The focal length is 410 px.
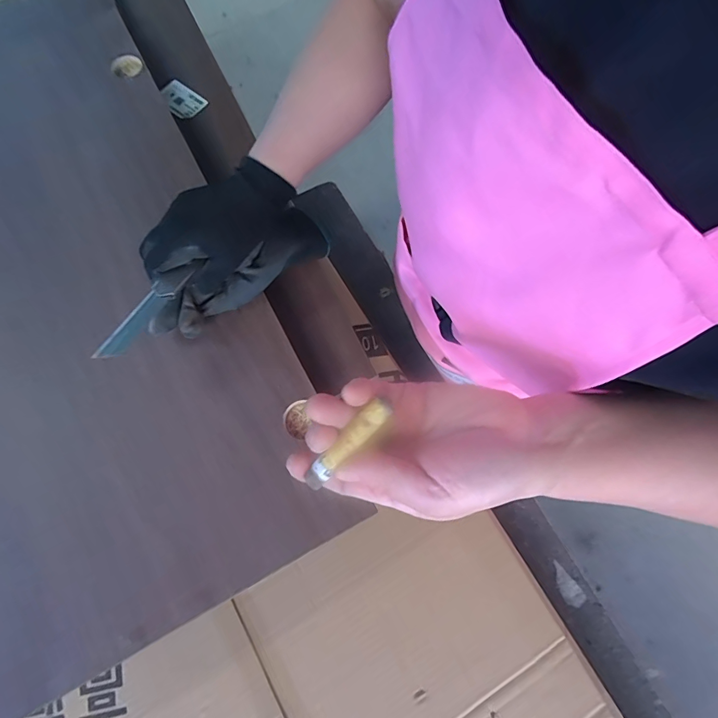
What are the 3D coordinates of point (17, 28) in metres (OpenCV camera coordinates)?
(-0.417, -0.403, 0.503)

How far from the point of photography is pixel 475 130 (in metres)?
0.20

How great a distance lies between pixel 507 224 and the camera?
21.8 cm

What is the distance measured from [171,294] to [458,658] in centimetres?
44.0

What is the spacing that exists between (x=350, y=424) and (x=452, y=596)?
30.0 centimetres

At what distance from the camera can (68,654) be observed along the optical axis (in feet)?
0.99

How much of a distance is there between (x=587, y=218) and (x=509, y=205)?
39 mm

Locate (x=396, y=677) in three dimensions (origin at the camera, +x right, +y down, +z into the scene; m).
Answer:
(0.037, 0.313, 0.404)

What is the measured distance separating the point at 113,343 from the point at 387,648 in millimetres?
385

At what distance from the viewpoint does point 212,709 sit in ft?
1.28

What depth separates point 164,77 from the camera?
1.713 ft

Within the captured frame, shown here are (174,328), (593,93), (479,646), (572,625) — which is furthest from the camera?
(572,625)

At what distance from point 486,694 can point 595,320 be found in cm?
39.5

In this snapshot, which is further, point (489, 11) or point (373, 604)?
point (373, 604)

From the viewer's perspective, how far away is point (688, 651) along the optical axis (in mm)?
1105

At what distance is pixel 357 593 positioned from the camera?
0.42 meters

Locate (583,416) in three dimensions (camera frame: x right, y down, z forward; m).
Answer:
(0.129, 0.033, 0.236)

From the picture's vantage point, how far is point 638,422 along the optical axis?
23.7cm

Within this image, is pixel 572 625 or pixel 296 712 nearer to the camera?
pixel 296 712

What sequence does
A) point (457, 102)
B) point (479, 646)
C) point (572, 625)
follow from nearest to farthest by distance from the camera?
point (457, 102), point (479, 646), point (572, 625)

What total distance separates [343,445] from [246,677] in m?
0.33

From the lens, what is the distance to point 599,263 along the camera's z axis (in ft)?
0.63
